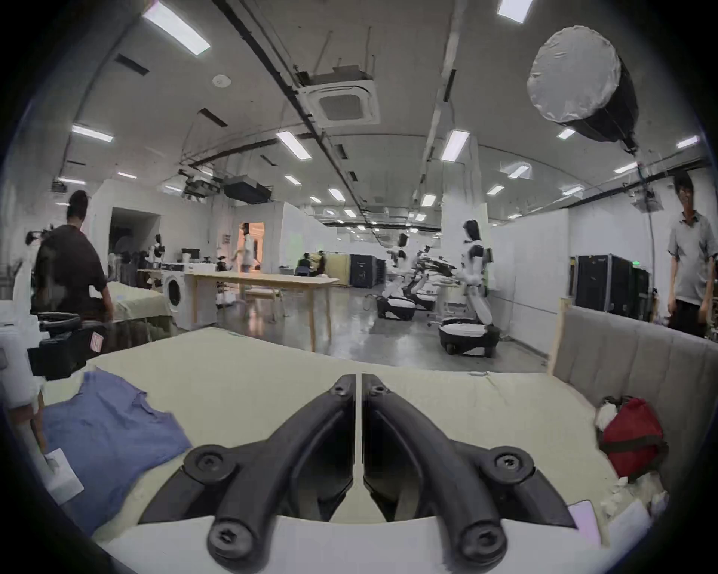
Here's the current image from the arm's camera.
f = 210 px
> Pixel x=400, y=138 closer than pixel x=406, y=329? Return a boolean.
False
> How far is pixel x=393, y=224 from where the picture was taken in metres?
8.53 metres.
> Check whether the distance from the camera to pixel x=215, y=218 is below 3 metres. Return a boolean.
False
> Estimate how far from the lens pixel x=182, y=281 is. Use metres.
1.99 metres.
